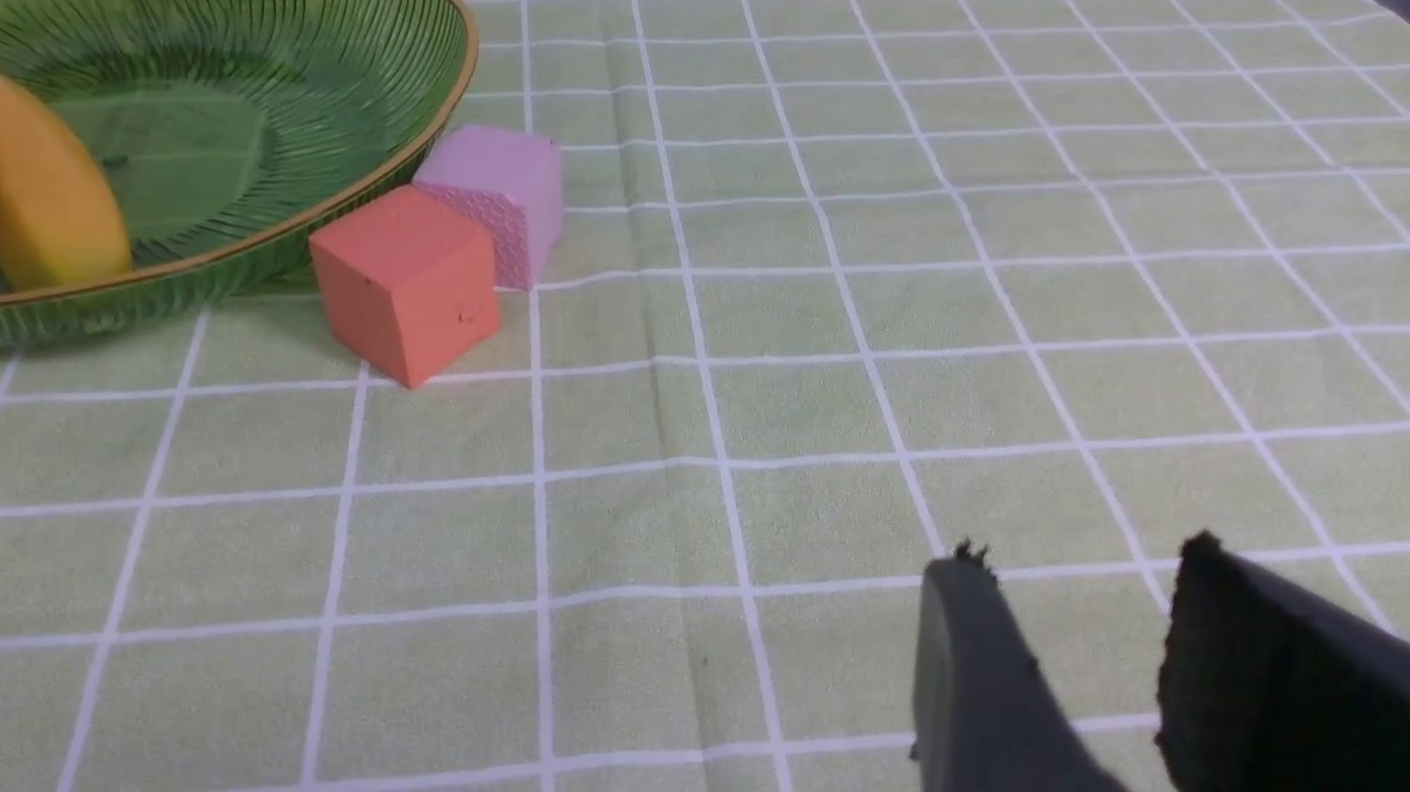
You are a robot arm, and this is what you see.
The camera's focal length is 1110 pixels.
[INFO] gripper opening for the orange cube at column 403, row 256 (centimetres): 5.6
